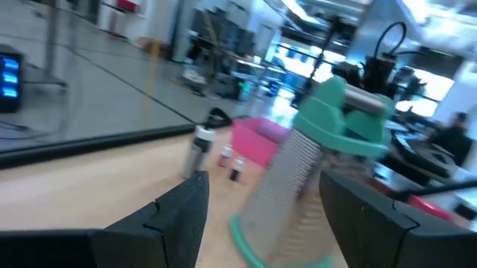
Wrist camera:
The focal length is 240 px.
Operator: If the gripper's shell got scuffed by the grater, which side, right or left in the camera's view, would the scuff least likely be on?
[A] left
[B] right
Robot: [A]
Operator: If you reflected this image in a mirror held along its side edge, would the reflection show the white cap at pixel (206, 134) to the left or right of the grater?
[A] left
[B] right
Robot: [B]
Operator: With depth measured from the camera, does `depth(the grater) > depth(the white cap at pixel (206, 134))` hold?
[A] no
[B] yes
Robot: [A]
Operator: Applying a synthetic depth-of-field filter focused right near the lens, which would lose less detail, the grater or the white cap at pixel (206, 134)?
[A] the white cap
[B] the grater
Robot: [B]
